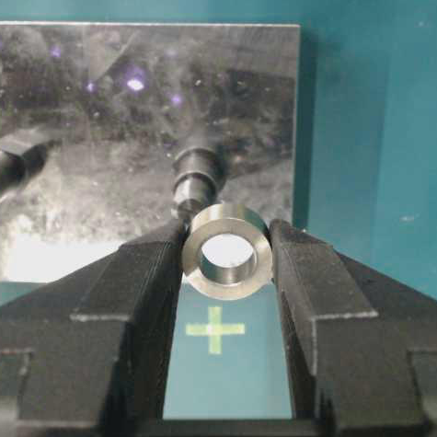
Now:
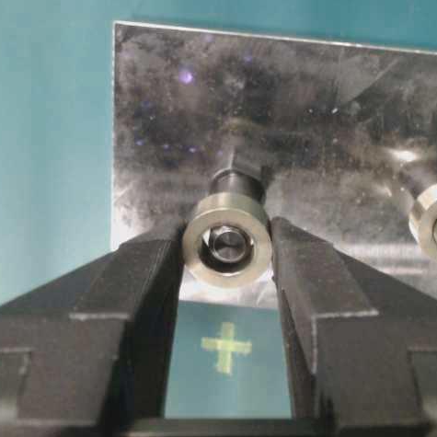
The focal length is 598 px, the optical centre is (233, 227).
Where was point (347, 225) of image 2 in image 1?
[125, 194]
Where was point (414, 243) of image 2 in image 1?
hidden
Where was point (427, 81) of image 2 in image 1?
[167, 51]
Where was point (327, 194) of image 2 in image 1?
[100, 166]
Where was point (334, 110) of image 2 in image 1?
[89, 86]
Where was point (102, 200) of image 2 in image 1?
out of view
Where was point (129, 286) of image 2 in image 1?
on the gripper
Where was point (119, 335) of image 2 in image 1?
on the gripper
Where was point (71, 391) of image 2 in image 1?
on the gripper
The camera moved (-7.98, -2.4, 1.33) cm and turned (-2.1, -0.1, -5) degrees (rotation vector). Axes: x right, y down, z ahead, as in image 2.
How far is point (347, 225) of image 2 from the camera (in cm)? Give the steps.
In image 1: (125, 194)
Lens distortion: small
With the camera's turn undone = (125, 194) rotated by (2.1, 0.1, 5) degrees = (130, 163)
Disparity in x = 130 - 347 = -217 px
Pixels from centre = 130 - 233 = -103 px
Depth = (focal length · move right - pixels from centre · move ahead) / disparity = (598 · (-7.98) - (-103) · 1.33) / (-217) = (-4772.04 - (-136.99)) / (-217) = -4635.05 / (-217) = 21.4 cm
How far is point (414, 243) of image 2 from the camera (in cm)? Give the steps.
In image 1: hidden, so can't triangulate
Estimated depth ≈ 21.6 cm
